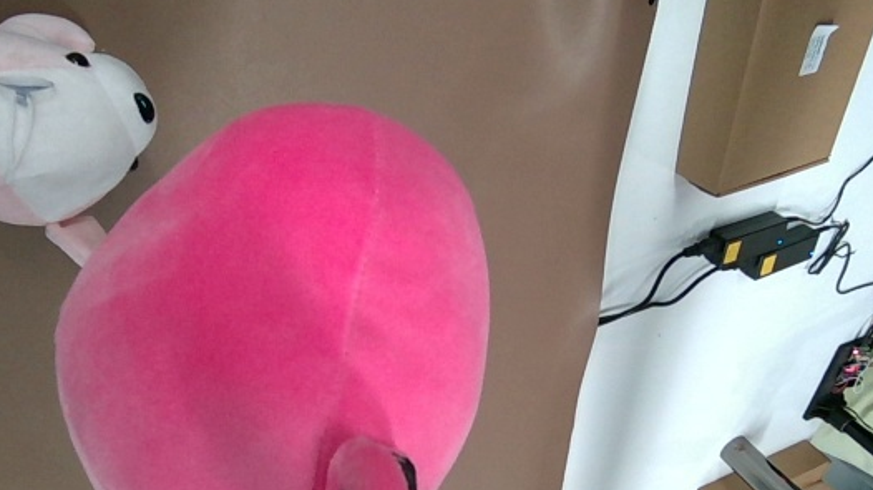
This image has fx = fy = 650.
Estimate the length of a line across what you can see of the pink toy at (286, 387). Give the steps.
Real span ~ 13.1 cm
Edges: (59, 317), (462, 442)
Span in pixels = sqrt((462 - 59)**2 + (442 - 317)**2) = 422 px
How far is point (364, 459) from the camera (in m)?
0.153
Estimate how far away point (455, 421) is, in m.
0.193
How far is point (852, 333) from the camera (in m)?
1.214
